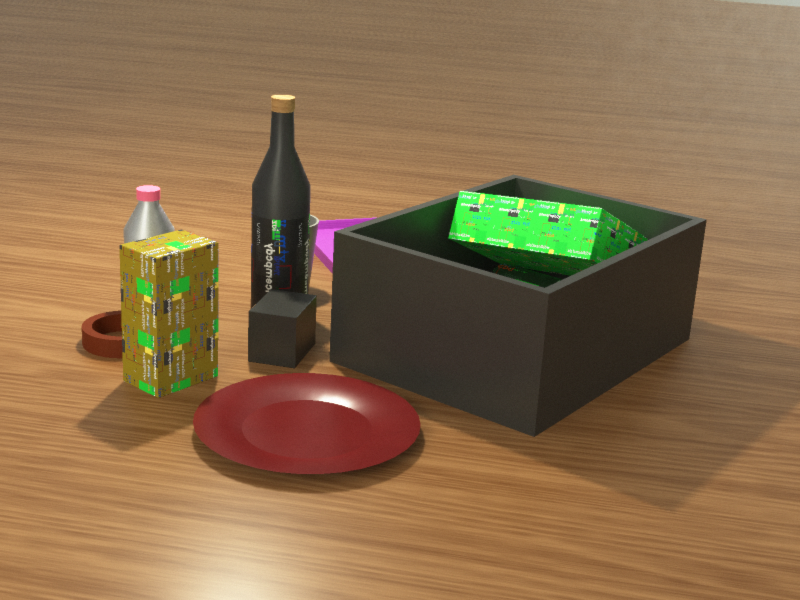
### i need the depth for the bottle at (x=280, y=211)
Answer in cm. Number only.
157

### i need the depth for the plate at (x=306, y=423)
Answer in cm. Number only.
136

### i need the depth for the box at (x=282, y=328)
Answer in cm. Number only.
149

### i need the depth for the spot at (x=236, y=418)
Answer in cm. Number only.
135

### i need the depth for the spot at (x=273, y=229)
Answer in cm. Number only.
158

### i need the depth for the spot at (x=455, y=252)
Answer in cm. Number only.
168

### Please give distance of the plate at (x=306, y=423) from the bottle at (x=280, y=211). Answer in cm. Number only.
33

### Please report the distance between the lens and the spot at (x=152, y=369). Answer in cm. Number only.
140

